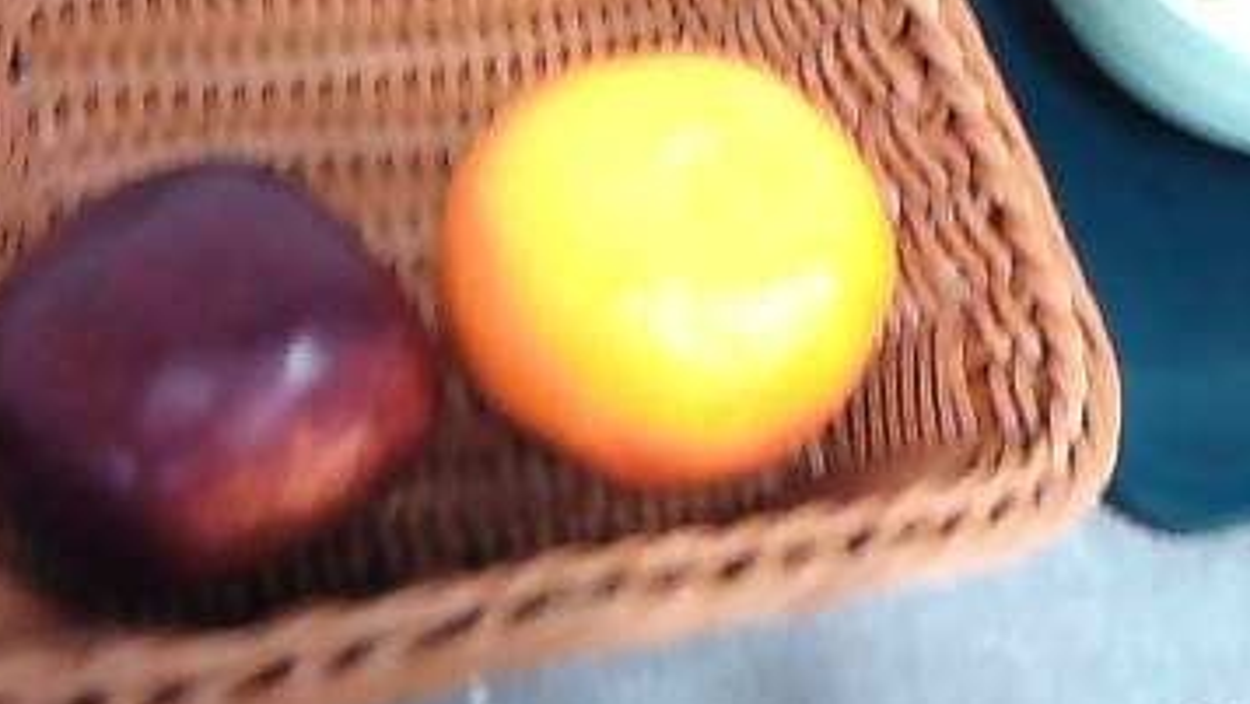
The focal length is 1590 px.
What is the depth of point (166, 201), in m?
0.230
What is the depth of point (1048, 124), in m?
0.373
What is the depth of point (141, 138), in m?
0.298
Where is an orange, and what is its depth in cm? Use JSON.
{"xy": [663, 274], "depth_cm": 24.4}
